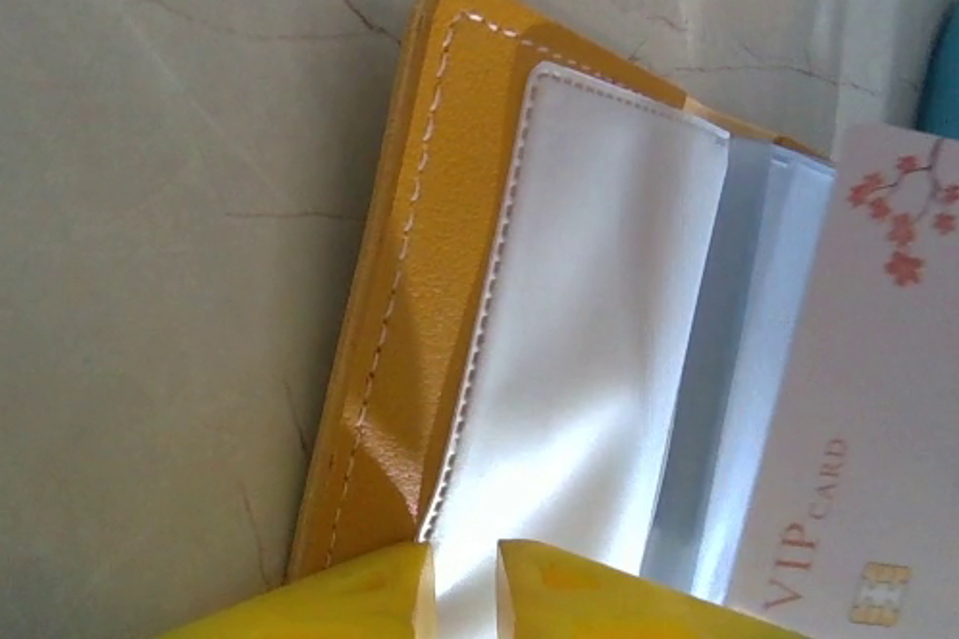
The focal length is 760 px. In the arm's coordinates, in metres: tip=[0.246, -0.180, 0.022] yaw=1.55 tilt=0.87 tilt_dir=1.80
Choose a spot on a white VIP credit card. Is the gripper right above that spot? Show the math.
White VIP credit card: pixel (906, 389)
Spot straight below the gripper: (459, 579)
Offset right in the image ≈ 0.073 m
Offset up in the image ≈ 0.011 m
Image right, in the arm's axes = (cos(yaw), sin(yaw)) = (cos(1.55), sin(1.55)) = (0.021, 1.000)
Image up, in the arm's axes = (-sin(yaw), cos(yaw)) = (-1.000, 0.021)
Move = offset right × image right + offset up × image up = 0.073 × (0.021, 1.000) + 0.011 × (-1.000, 0.021) = (-0.009, 0.073) m
New position = tip + move = (0.246, -0.180) + (-0.009, 0.073) = (0.237, -0.107) m
Distance to move = √((-0.009)² + 0.073²) = 0.074 m
Lined up (within 0.02 m)? 0.074 ≥ 0.02, so no
